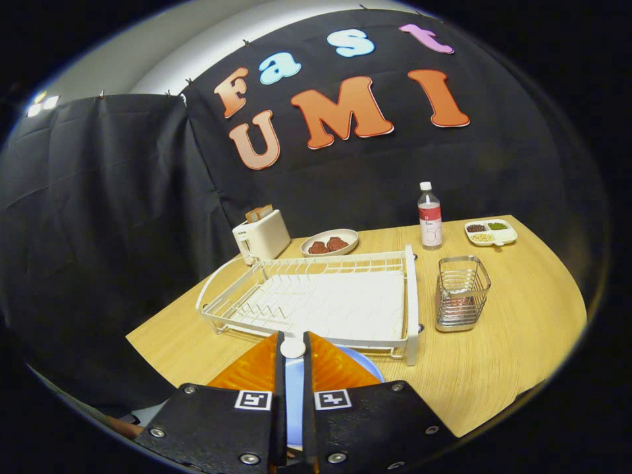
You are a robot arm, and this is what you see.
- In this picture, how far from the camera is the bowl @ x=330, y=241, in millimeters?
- approximately 731mm
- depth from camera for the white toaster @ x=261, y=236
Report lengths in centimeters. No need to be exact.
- approximately 68cm
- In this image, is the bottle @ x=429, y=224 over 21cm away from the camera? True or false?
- true
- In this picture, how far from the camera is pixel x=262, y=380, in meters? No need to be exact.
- approximately 0.08m
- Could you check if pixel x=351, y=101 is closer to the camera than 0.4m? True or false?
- false
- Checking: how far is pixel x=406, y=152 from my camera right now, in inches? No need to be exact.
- approximately 26in
